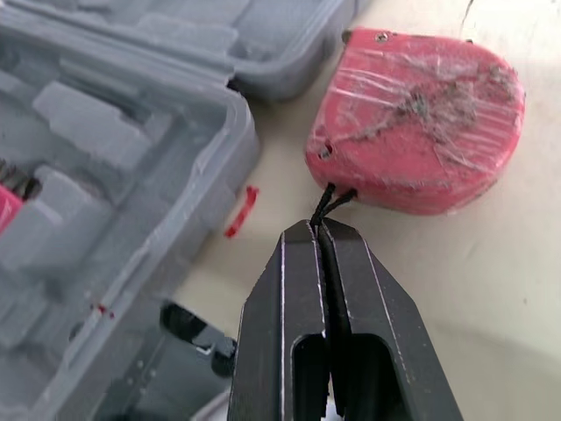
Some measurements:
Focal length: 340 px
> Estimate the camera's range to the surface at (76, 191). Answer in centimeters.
11.7 centimeters, roughly.
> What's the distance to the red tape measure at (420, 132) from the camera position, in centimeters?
9.1 centimeters from the camera.
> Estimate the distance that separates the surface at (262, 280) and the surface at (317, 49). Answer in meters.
Best guess: 0.088 meters.
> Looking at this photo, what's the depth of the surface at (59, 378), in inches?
Roughly 3.5 inches.
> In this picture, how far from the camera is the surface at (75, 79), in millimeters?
Estimated at 157 millimeters.
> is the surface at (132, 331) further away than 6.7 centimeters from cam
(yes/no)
yes
